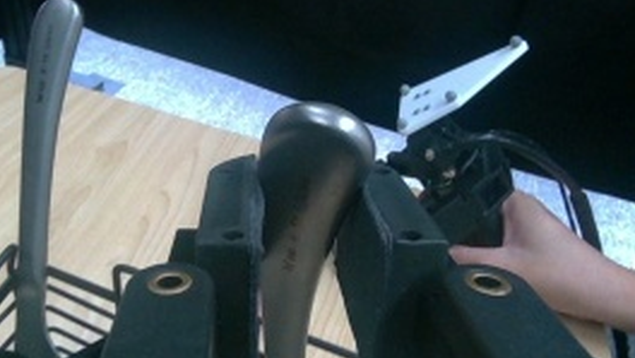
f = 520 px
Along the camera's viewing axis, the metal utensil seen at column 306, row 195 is 9.6 cm out.
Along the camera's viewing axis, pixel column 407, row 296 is 8.1 cm out.
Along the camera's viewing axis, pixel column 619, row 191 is 131.0 cm out.
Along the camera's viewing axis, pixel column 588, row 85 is 116.2 cm out.
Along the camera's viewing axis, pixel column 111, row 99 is 50.8 cm out.
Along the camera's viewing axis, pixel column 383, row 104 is 133.1 cm out.
